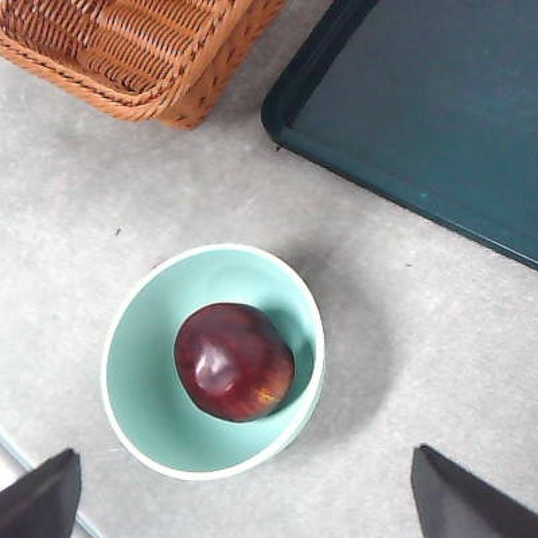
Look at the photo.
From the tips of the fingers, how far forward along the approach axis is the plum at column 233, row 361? 0.15 m
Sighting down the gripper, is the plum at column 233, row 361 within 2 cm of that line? no
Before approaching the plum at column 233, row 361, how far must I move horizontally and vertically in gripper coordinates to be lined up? left by 0.01 m and down by 0.05 m
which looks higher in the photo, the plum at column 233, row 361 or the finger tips the plum at column 233, row 361
